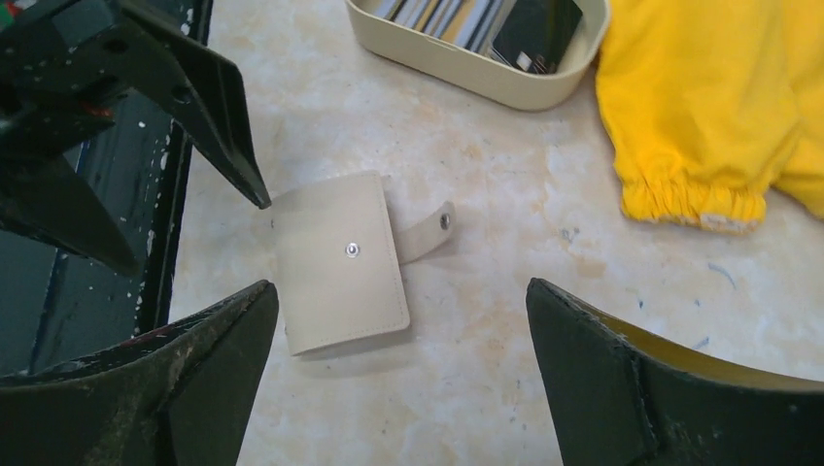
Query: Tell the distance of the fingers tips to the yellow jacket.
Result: 247 millimeters
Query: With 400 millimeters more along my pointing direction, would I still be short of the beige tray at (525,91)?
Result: no
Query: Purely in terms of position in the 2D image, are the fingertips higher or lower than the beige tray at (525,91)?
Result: lower
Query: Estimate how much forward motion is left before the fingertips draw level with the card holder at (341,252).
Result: 75 millimeters
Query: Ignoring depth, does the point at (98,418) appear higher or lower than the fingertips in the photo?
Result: lower
